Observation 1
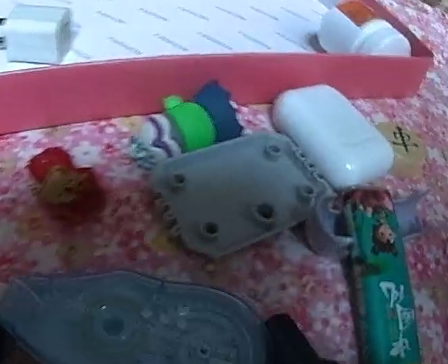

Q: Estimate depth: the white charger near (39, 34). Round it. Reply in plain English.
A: The z-distance from the camera to the white charger near (39, 34) is 17 cm.
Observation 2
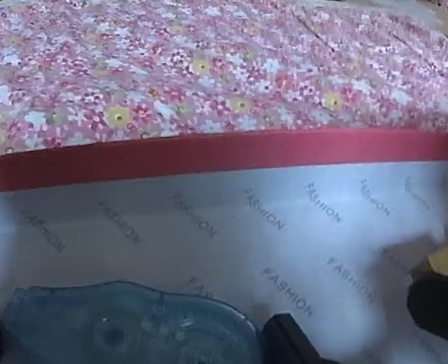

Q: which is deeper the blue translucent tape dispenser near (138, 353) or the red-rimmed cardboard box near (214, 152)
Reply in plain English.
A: Between the blue translucent tape dispenser near (138, 353) and the red-rimmed cardboard box near (214, 152), the greater distance from the camera belongs to the red-rimmed cardboard box.
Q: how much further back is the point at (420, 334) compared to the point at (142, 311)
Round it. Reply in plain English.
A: The point at (420, 334) sits deeper in the scene than the point at (142, 311), by 3 cm.
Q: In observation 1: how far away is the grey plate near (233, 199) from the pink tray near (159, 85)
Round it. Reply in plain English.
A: Between the pink tray near (159, 85) and the grey plate near (233, 199), the distance is 6 cm.
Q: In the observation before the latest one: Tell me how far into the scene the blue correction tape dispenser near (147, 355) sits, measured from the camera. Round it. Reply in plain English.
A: The range from the camera to the blue correction tape dispenser near (147, 355) is 10 cm.
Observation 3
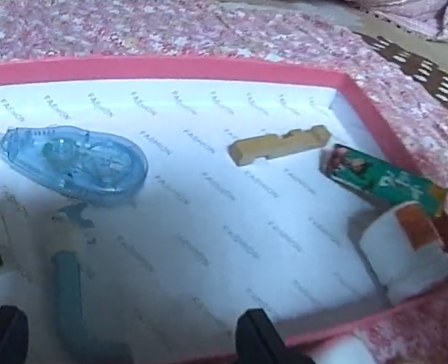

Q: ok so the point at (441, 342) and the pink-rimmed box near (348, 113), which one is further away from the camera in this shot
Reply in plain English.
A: Of the point at (441, 342) and the pink-rimmed box near (348, 113), the one farther from the camera is the pink-rimmed box near (348, 113).
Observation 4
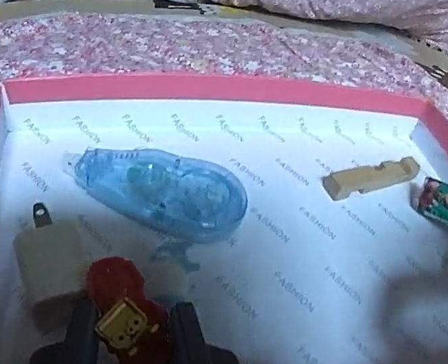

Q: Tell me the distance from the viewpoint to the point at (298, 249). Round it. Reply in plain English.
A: Along the camera's viewing axis, the point at (298, 249) is 19 cm out.
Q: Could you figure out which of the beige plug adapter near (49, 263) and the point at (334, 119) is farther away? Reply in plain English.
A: Of the beige plug adapter near (49, 263) and the point at (334, 119), the camera is farther from the point at (334, 119).
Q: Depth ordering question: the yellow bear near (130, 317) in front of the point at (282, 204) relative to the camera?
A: Yes.
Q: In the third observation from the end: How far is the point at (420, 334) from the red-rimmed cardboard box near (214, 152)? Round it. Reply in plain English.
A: The straight-line distance between the point at (420, 334) and the red-rimmed cardboard box near (214, 152) is 10 cm.
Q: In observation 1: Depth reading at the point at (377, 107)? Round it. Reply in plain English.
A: The point at (377, 107) has a depth from the camera of 23 cm.
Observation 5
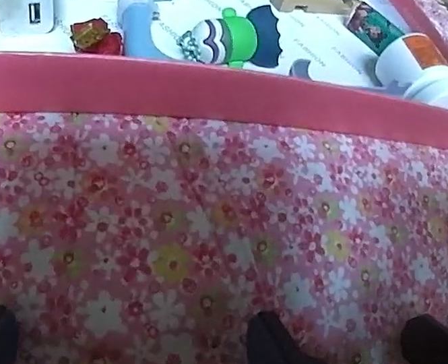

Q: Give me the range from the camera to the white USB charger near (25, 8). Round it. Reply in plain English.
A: The distance between the lens and the white USB charger near (25, 8) is 16 cm.
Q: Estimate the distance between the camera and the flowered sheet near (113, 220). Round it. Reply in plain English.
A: The flowered sheet near (113, 220) appears at a camera distance of 13 cm.
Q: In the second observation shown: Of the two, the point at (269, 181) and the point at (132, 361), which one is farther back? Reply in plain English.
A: As for the point at (269, 181) and the point at (132, 361), the farther away is the point at (269, 181).
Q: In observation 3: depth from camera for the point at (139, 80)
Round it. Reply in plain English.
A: The point at (139, 80) lies at roughly 25 cm from the camera.
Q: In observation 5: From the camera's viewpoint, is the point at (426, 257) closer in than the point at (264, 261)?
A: No.
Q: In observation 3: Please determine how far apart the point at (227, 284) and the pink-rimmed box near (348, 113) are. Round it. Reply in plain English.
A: Going straight from the point at (227, 284) to the pink-rimmed box near (348, 113) covers 17 cm.
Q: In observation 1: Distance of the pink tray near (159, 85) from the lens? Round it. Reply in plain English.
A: The camera depth at the pink tray near (159, 85) is 17 cm.
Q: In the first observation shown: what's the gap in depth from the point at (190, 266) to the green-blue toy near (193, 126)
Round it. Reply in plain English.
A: The front-to-back separation from the point at (190, 266) back to the green-blue toy near (193, 126) is 2 cm.
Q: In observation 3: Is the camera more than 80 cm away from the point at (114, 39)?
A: No.
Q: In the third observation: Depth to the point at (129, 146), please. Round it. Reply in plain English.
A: The depth of the point at (129, 146) is 21 cm.
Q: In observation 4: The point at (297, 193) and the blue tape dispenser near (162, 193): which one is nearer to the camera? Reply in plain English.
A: Looking at the point at (297, 193) and the blue tape dispenser near (162, 193), what sits nearer the lens is the blue tape dispenser near (162, 193).
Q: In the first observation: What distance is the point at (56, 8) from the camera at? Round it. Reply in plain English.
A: The point at (56, 8) is at a depth of 18 cm.
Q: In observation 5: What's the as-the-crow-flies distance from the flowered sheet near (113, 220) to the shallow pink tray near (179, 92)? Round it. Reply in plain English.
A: The direct distance between the flowered sheet near (113, 220) and the shallow pink tray near (179, 92) works out to 5 cm.
